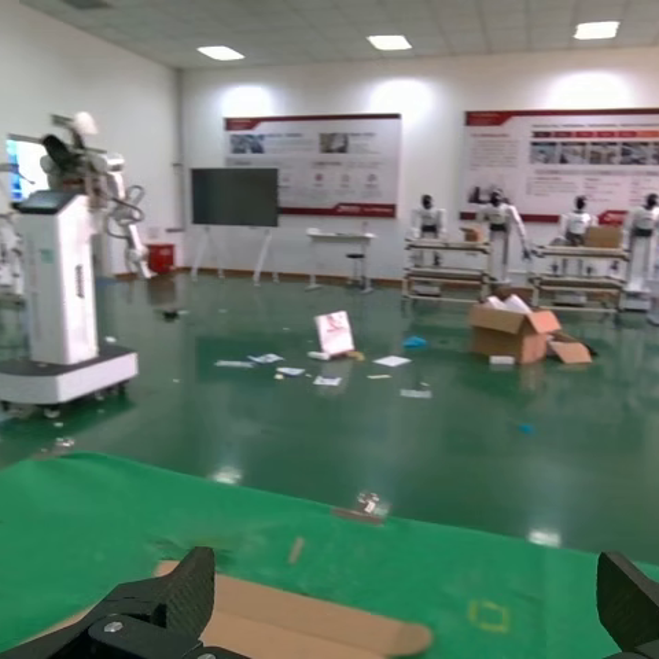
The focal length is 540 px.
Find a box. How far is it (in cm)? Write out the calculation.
Pixel: (500, 332)
Edge pixels: (471, 331), (547, 338)
Size in the image = √((547 - 471)² + (338 - 331)²) = 76 px
True size ≈ 61.0 cm
Distance from the camera = focal length × true size / size in the image = 540 × 61.0 / 76 = 433.4 cm
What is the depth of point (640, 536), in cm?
206.9
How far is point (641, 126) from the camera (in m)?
6.656
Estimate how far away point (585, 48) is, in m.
6.714
